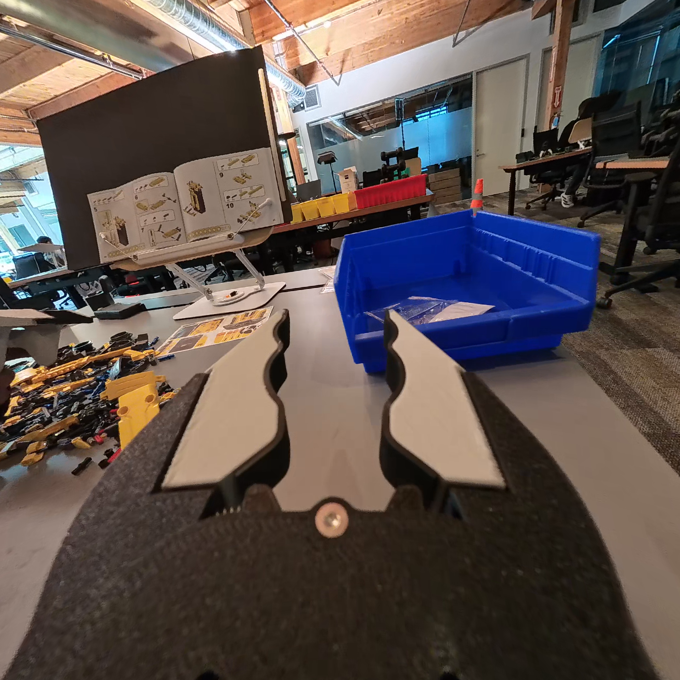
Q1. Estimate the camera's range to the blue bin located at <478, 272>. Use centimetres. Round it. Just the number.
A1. 44

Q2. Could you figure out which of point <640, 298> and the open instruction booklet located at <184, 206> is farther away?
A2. point <640, 298>

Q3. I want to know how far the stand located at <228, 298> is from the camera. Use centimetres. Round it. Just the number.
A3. 64

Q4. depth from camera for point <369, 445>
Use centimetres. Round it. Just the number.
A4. 22

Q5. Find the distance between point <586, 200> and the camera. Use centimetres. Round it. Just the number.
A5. 349

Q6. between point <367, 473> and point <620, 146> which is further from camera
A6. point <620, 146>

